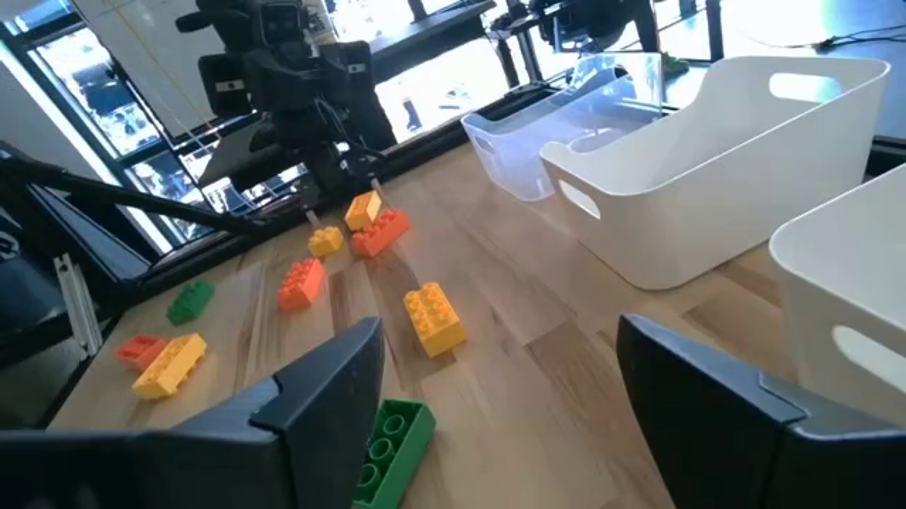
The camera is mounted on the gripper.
Which direction, left or right, should a viewer glance to move from the red-orange block near (375, 238) over to the orange-yellow block near (159, 382) in this picture?
=> left
To look directly at the orange-yellow block near (159, 382), should a person sharing the camera's viewpoint turn right or left?
=> left
